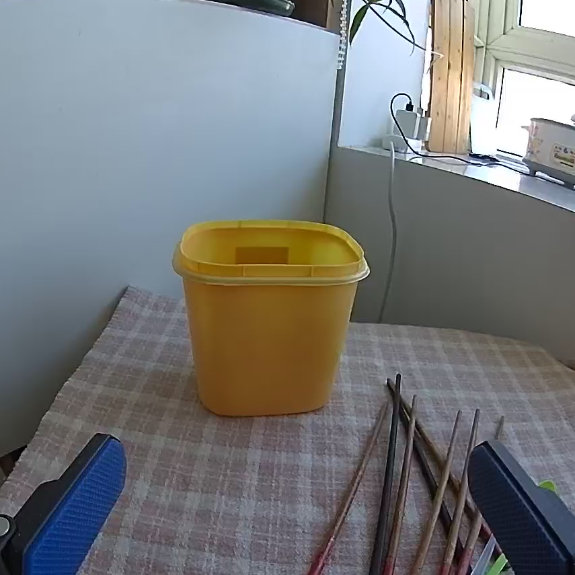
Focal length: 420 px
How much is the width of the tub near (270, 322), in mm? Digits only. 122
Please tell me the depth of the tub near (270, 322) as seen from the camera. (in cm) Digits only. 29
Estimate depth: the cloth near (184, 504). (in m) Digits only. 0.26
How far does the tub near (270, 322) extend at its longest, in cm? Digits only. 17
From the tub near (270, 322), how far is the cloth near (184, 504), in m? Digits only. 0.14
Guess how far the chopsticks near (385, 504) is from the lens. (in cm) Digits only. 27
